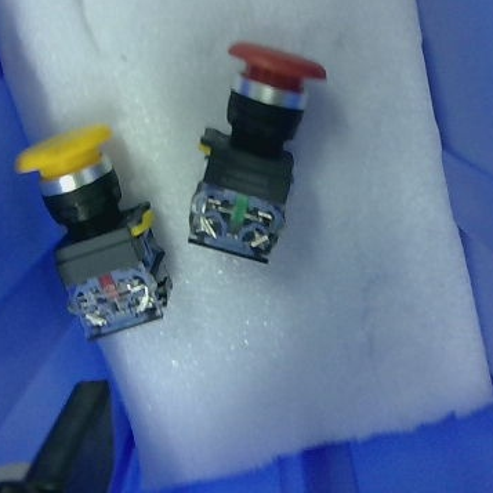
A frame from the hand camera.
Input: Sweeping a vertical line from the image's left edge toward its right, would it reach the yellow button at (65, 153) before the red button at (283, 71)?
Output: yes
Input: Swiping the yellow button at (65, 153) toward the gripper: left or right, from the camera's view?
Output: right
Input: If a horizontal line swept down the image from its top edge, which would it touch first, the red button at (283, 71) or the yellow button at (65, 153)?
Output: the red button
